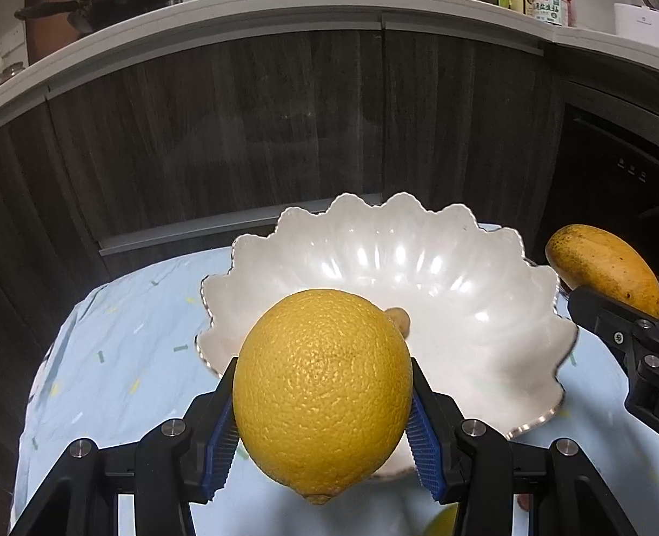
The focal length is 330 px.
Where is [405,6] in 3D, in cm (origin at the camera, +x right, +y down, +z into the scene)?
(12.2, -41.4, 39.6)

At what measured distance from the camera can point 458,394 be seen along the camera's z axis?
226 mm

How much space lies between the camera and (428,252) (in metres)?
0.33

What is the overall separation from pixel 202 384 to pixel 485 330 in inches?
9.82

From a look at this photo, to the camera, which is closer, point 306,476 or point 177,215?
point 306,476

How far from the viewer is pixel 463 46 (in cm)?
46.4

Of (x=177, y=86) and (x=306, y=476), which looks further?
(x=177, y=86)

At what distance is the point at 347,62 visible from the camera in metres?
0.47

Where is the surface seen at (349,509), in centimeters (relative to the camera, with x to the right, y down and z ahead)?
(1.4, 15.3, 17.0)

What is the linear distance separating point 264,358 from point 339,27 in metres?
0.53

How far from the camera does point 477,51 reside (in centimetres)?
46.9

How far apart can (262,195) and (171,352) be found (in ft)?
1.23

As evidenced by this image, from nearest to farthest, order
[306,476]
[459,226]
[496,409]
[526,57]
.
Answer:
[306,476] < [496,409] < [459,226] < [526,57]

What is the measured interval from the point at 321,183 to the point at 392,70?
0.24 metres

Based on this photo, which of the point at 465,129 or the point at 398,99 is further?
the point at 465,129

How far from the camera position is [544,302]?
231 millimetres

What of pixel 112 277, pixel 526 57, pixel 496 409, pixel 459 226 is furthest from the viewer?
pixel 112 277

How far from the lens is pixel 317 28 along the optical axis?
16.64 inches

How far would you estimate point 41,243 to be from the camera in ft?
1.70

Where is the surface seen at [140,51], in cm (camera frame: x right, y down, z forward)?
(-29.4, -34.7, 37.9)

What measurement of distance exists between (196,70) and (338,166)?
299 millimetres

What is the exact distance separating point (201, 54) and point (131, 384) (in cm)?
46.8

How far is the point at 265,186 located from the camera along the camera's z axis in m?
0.57
